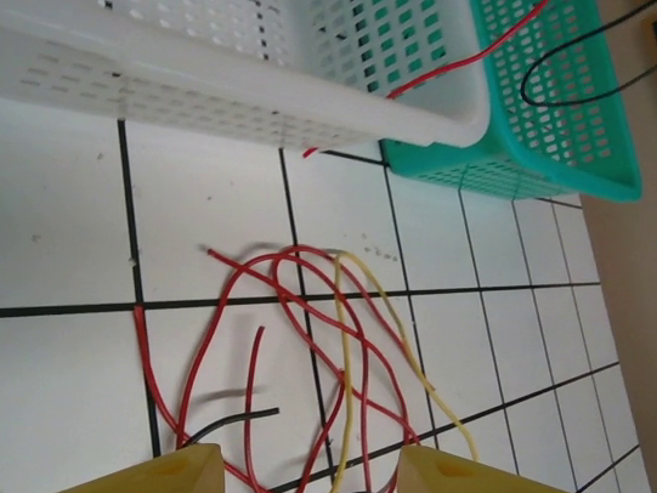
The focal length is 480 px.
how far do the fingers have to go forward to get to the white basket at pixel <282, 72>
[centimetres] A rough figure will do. 11
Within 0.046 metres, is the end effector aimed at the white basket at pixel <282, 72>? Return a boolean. false
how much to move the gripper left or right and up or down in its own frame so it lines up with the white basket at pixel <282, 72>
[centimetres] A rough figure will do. left by 1 and up by 7
